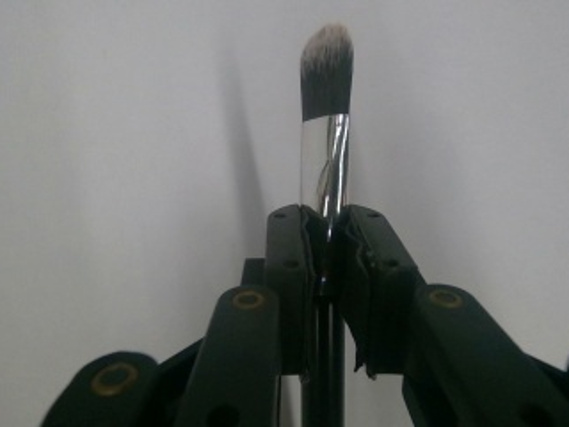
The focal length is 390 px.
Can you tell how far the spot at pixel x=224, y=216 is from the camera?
0.131 m
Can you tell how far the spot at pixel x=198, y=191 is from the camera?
0.131 m
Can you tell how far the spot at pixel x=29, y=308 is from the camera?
0.118 m
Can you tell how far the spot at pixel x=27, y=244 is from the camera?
0.120 m
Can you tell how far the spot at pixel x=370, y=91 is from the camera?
0.146 m
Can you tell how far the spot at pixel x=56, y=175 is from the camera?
0.123 m
